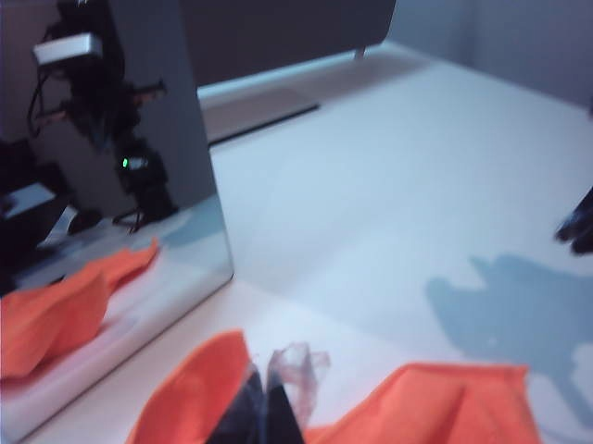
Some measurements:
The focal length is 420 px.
Is the gap between the camera and the spot at pixel (384,237) smaller than 31 centimeters? True or false? -> false
Let me know the depth of the spot at pixel (500,74). I need it in cm. -> 109.7
Of the spot at pixel (377,72) and the spot at pixel (63,89), which has the smaller depth? -> spot at pixel (63,89)
Give the depth of the spot at pixel (173,124) relative to the camera. I need it in cm. -> 29.7
Identify whichever of the spot at pixel (465,411) and the spot at pixel (306,85) lies farther from the camera. -> spot at pixel (306,85)
How long would a straight line from the spot at pixel (377,72) to the spot at pixel (500,74) be? I need it in cm. -> 38.0
